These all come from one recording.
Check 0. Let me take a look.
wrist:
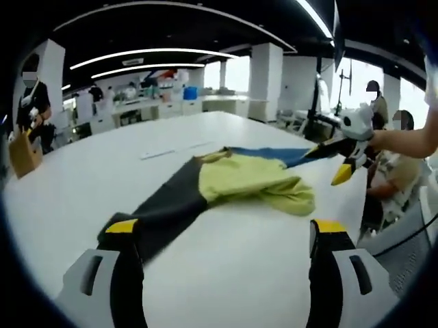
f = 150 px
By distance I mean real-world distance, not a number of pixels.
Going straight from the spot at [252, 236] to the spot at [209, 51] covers 594.5cm.
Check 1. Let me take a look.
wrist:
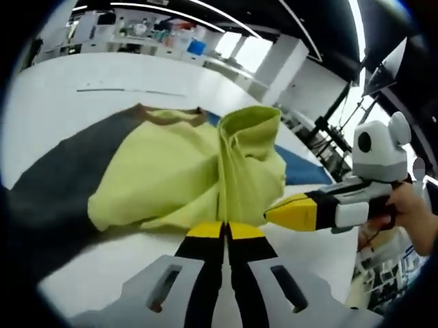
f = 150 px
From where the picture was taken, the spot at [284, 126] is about 58.3cm away.
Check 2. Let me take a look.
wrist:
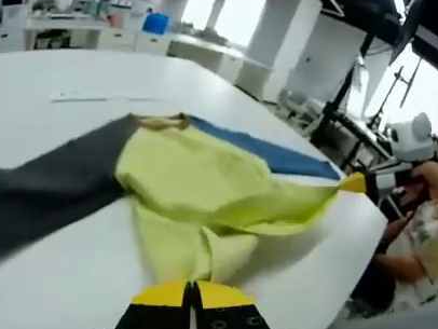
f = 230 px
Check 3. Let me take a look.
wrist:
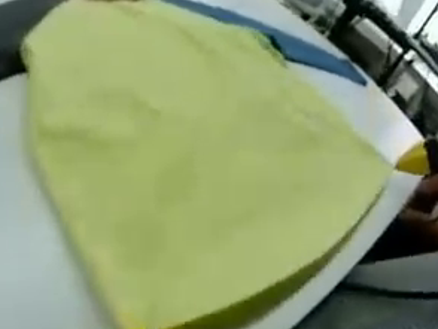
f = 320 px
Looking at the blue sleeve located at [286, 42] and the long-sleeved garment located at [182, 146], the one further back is the blue sleeve.
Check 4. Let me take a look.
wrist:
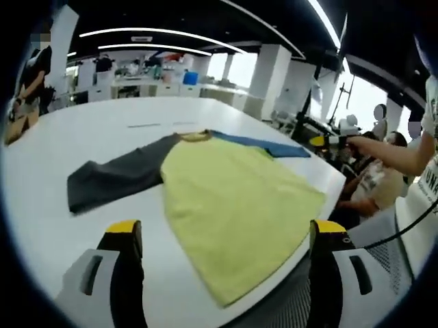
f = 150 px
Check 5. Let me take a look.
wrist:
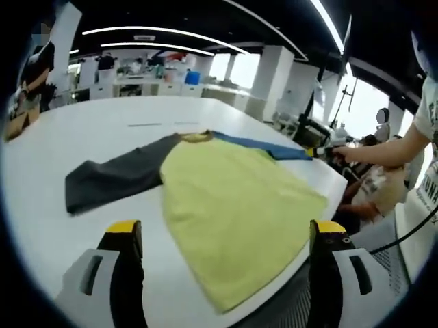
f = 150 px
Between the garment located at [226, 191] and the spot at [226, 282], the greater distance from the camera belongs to the garment located at [226, 191].
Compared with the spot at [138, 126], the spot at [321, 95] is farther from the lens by 33.6cm.
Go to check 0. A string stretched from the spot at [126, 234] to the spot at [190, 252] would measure 15.0cm.
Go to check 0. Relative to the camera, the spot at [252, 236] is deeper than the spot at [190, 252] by 2.9cm.
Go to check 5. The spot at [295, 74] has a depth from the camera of 395.3cm.
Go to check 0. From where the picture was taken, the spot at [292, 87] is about 404.5cm away.
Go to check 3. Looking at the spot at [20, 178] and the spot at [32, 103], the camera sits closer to the spot at [20, 178].
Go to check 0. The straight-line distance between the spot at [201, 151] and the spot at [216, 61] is 673.4cm.
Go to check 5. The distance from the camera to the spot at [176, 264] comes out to 13.9cm.
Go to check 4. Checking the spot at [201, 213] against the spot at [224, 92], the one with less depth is the spot at [201, 213].
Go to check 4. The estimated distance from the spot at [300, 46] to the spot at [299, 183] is 494.4cm.
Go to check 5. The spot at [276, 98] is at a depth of 402.8cm.
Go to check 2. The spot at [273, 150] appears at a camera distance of 55.2cm.
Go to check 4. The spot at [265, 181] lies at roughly 34.0cm from the camera.
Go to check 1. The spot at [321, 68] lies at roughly 318.8cm from the camera.
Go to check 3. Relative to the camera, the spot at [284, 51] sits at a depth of 46.7cm.
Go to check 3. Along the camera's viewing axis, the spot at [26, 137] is 17.3cm out.
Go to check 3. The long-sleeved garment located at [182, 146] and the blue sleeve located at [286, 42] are 37.7cm apart.
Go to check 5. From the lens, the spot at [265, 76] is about 379.6cm away.
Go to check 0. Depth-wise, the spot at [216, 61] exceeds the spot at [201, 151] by 501.1cm.
